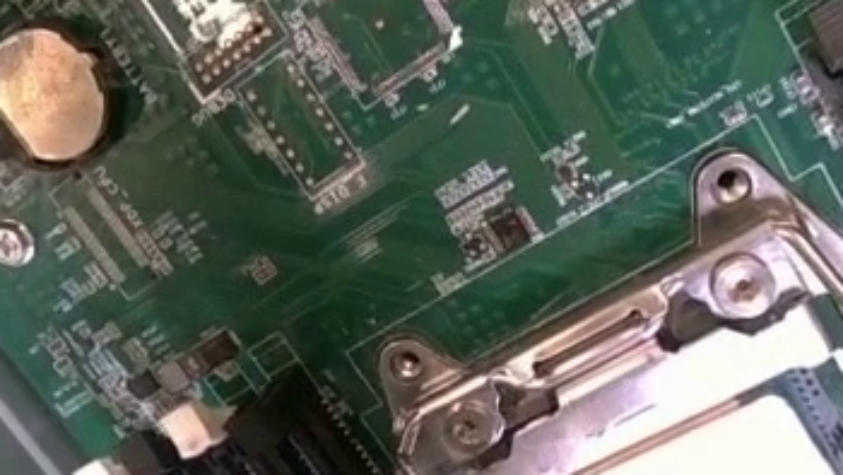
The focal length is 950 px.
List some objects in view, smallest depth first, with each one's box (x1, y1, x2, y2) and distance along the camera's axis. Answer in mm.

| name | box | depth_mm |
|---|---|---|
| metal screw | [711, 256, 778, 318] | 134 |
| metal screw | [448, 403, 496, 453] | 151 |
| metal screw | [390, 350, 424, 381] | 156 |

